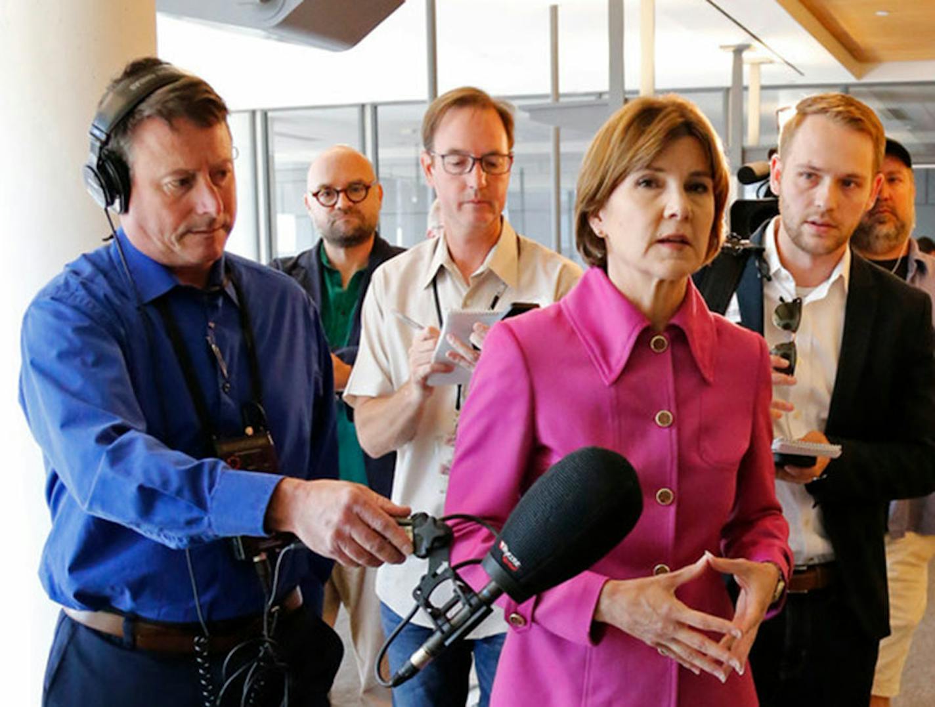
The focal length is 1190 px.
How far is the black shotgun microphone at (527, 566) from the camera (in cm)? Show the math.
Opposite edges: (381, 652), (641, 489)
Physical span parallel to the image plane ≈ 35.0 cm
Span in pixels = √((641 − 381)² + (652 − 489)²) = 307 px
Distance from the camera = focal length × physical span / span in pixels = 1190 × 35.0 / 307 = 135.7 cm
